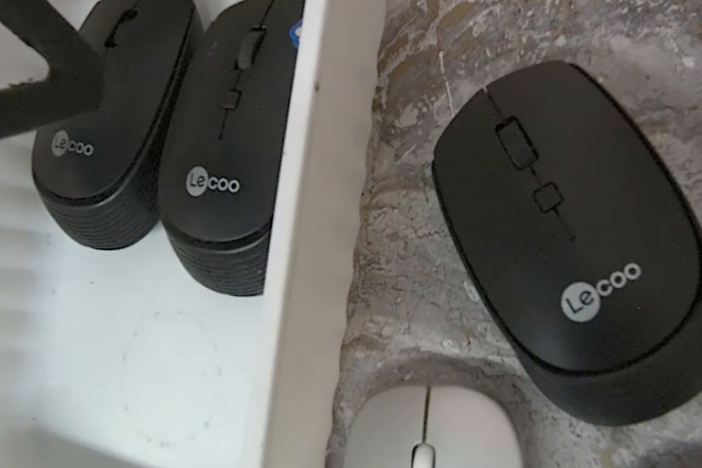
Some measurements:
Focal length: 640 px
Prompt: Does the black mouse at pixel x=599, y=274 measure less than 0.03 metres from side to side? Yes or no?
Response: No

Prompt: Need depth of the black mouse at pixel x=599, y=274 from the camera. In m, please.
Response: The black mouse at pixel x=599, y=274 sits about 0.160 metres away.

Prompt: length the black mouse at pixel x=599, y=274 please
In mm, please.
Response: 98 millimetres, roughly.

